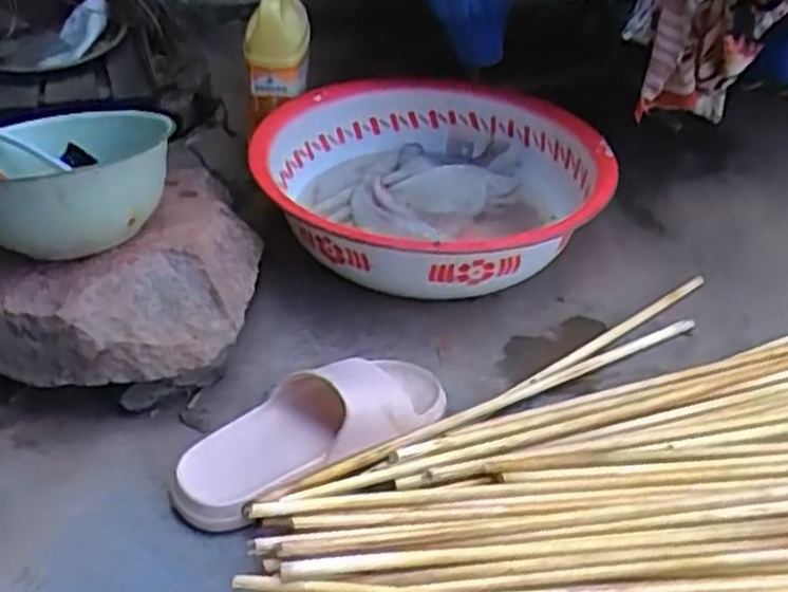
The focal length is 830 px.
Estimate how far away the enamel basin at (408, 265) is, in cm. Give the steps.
Opposite edges: (246, 160), (618, 181)
Physical span parallel to the image plane ≈ 42.9 cm
Span in pixels = √((618 - 246)² + (181 - 160)²) = 373 px
Depth = focal length × physical span / span in pixels = 830 × 42.9 / 373 = 95.5 cm
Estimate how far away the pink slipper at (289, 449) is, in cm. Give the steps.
Opposite edges: (173, 507), (424, 368)
Physical span parallel to the image plane ≈ 24.3 cm
Span in pixels = √((424 - 173)² + (507 - 368)²) = 287 px
Depth = focal length × physical span / span in pixels = 830 × 24.3 / 287 = 70.3 cm
